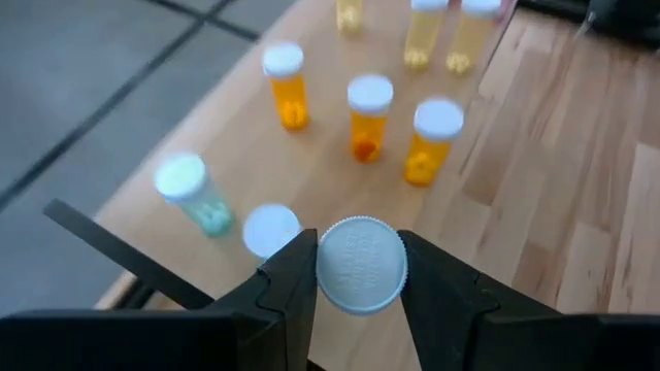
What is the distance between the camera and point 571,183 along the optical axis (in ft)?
1.263

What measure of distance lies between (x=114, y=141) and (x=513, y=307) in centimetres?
176.1

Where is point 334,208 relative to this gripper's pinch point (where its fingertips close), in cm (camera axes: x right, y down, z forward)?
(-0.8, -0.5, 11.3)

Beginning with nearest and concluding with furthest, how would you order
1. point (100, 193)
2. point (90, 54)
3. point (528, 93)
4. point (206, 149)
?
1. point (206, 149)
2. point (528, 93)
3. point (100, 193)
4. point (90, 54)

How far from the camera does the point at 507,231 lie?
0.362 metres

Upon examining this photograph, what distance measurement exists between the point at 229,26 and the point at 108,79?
673 mm

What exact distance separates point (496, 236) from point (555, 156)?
0.138 metres

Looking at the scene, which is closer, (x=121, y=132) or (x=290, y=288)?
(x=290, y=288)

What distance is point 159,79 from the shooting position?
164.8 cm

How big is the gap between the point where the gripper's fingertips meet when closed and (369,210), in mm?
112

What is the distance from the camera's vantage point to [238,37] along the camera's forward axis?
1.765 metres

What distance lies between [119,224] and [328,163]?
14.8cm

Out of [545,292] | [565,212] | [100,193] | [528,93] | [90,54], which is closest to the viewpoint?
[545,292]

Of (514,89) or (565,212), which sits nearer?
(565,212)

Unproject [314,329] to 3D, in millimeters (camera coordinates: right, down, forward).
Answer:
(-10, 80, 189)

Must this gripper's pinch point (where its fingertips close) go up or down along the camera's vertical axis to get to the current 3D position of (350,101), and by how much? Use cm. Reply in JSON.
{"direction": "up", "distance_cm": 6.9}

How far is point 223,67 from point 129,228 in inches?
64.15

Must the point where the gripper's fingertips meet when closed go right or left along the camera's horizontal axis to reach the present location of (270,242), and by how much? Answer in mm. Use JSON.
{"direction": "left", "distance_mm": 38}

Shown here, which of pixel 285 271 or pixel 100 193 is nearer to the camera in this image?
pixel 285 271

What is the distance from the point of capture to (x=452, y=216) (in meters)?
0.373

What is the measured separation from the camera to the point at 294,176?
0.771 ft

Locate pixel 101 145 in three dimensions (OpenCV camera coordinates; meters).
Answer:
(-1.030, -0.189, 1.478)

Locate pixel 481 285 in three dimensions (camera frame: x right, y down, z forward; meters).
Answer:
(0.031, 0.020, 0.069)

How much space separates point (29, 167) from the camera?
1.442 meters

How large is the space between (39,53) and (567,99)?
2.369 metres

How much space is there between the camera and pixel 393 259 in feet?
0.305

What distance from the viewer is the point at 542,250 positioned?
351mm
